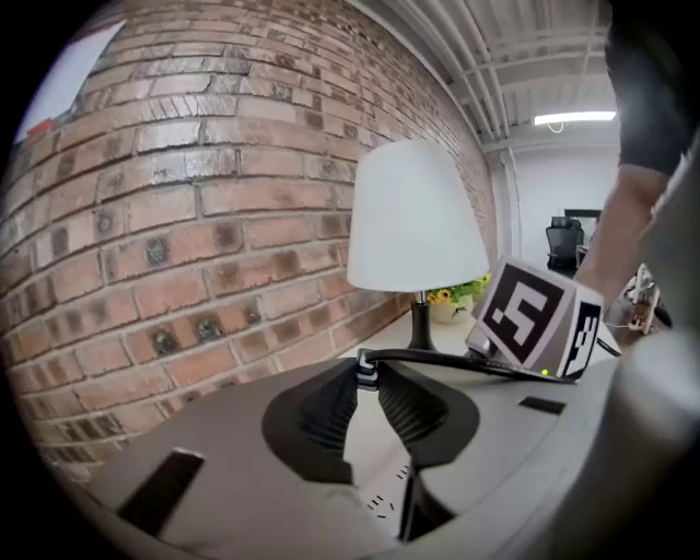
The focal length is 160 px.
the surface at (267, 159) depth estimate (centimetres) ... 23.0
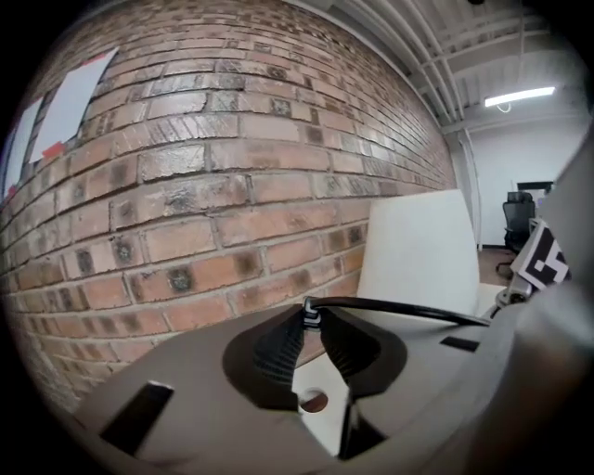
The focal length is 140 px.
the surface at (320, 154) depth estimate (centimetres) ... 28.5
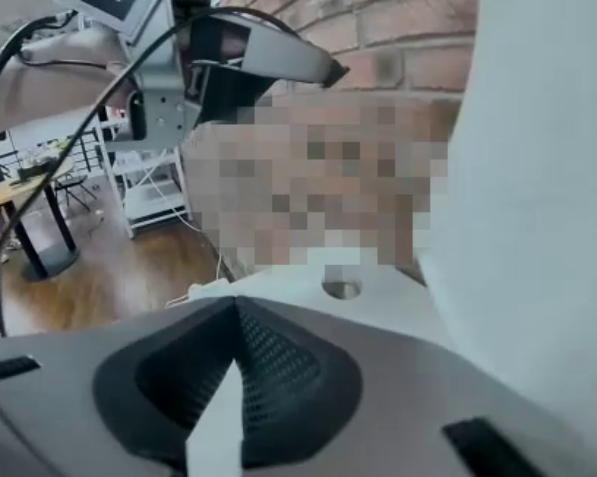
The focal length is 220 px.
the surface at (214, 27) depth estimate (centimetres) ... 8.2
